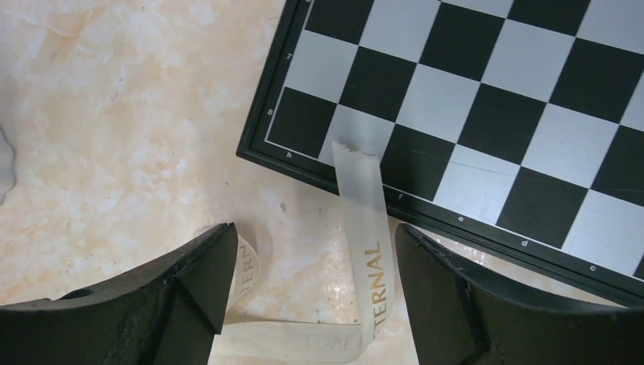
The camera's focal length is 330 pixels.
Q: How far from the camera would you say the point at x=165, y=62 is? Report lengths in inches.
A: Somewhere near 9.4 in.
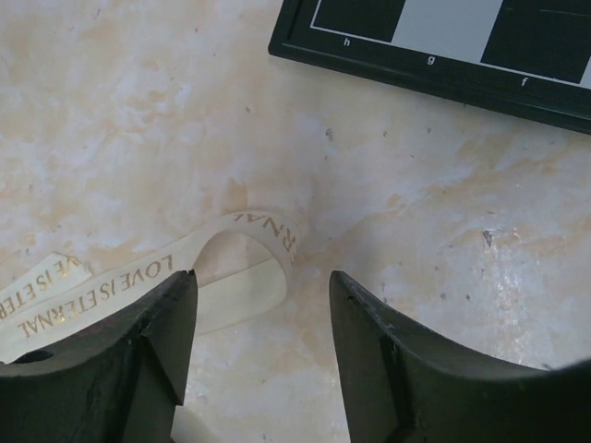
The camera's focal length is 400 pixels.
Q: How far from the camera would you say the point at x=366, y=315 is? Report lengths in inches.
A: Somewhere near 3.9 in.
